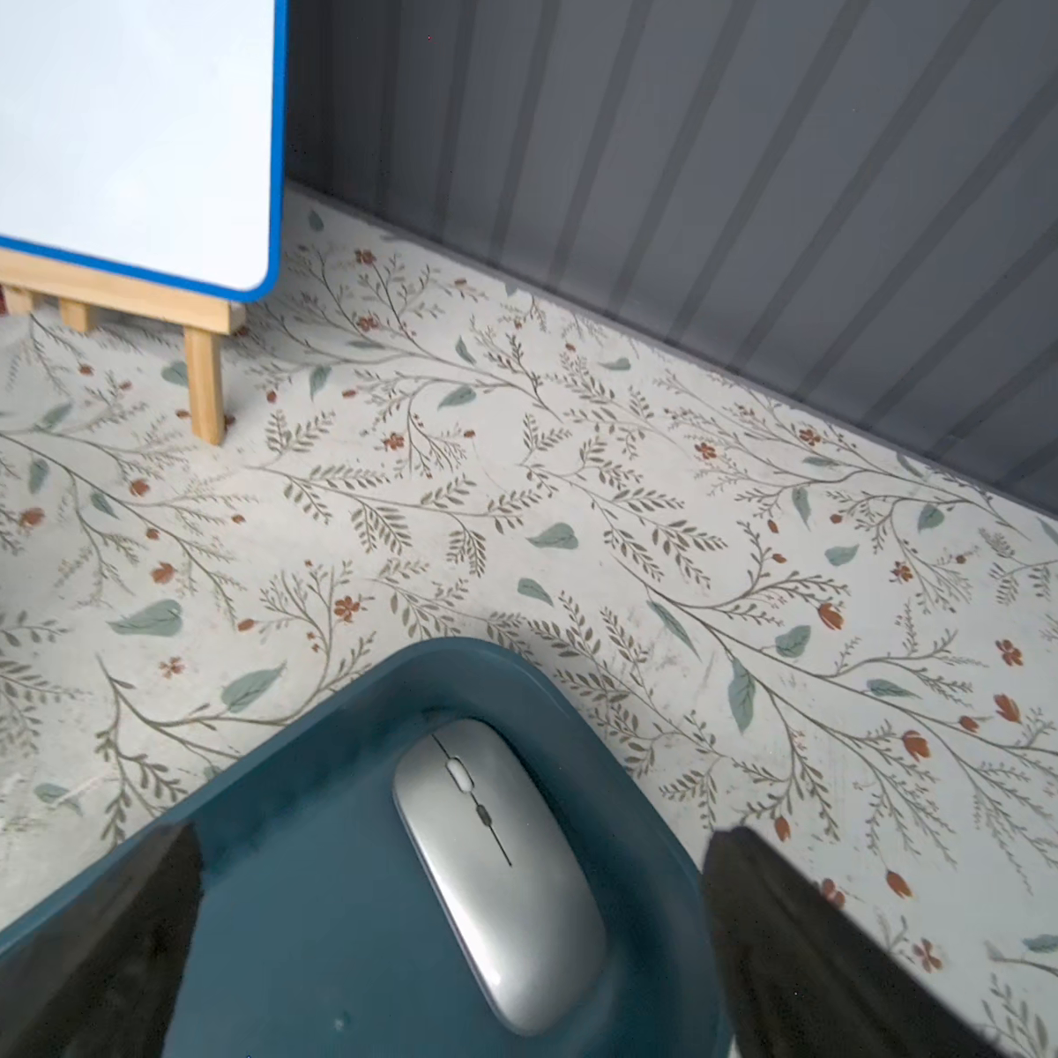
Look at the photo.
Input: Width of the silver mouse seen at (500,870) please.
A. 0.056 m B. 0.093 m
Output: A
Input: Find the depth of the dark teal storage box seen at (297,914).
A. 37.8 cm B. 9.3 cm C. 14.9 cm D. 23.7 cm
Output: D
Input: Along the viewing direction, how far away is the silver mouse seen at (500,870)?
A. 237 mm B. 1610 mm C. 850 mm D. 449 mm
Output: A
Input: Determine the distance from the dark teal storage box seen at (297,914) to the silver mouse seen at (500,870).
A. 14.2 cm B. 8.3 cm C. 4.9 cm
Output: B
